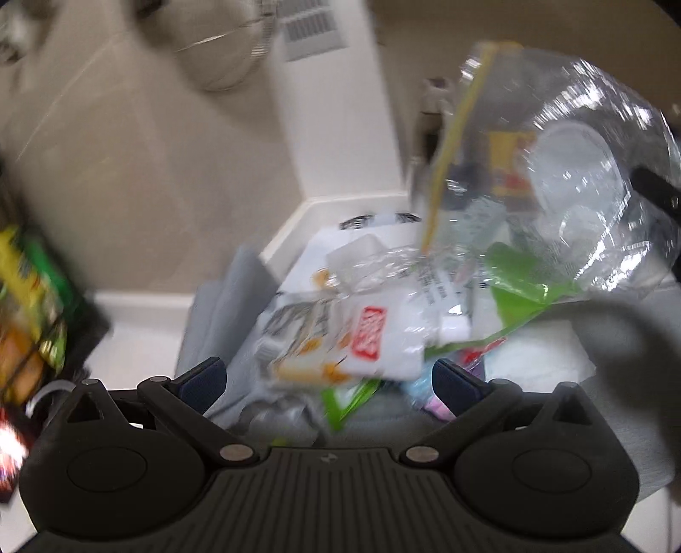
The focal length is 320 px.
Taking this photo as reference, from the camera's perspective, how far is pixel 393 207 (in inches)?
16.79

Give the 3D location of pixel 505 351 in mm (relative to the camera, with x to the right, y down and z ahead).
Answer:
(138, 54, 224)

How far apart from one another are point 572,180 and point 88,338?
1.947ft

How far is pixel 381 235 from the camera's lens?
0.41 m

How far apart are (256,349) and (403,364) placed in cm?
15.6

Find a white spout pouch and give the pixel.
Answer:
(383, 340)

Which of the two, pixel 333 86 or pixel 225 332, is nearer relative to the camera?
pixel 225 332

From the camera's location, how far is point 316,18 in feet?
0.95

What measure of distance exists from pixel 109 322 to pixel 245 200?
1.023 ft

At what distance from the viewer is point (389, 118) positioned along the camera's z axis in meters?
0.36

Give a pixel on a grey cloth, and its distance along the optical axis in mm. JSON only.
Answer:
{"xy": [221, 306], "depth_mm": 268}

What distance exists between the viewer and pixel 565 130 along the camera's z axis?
13.4 centimetres

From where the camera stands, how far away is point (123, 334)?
0.39 metres

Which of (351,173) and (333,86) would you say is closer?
(333,86)

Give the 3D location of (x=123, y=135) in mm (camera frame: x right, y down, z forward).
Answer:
(-184, -129, 210)

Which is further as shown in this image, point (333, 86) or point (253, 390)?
point (333, 86)

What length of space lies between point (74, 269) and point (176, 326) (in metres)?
0.23

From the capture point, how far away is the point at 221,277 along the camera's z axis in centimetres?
29.0

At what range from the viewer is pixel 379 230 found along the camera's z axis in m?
0.41
